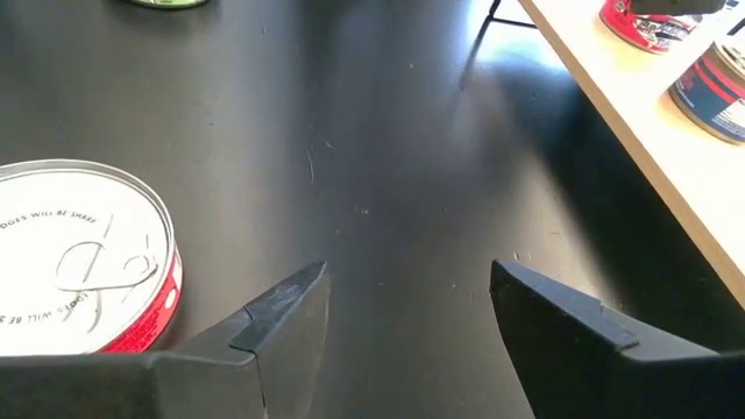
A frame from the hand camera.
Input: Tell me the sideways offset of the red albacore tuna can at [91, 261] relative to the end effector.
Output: Left by 4.5 inches
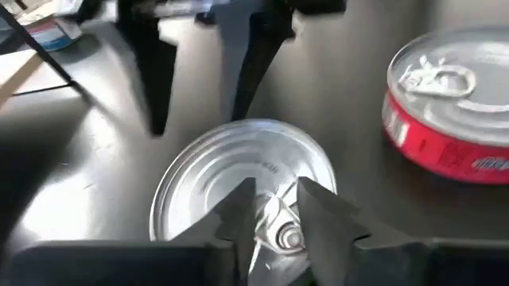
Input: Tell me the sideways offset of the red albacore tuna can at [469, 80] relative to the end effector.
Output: Right by 3.2 inches
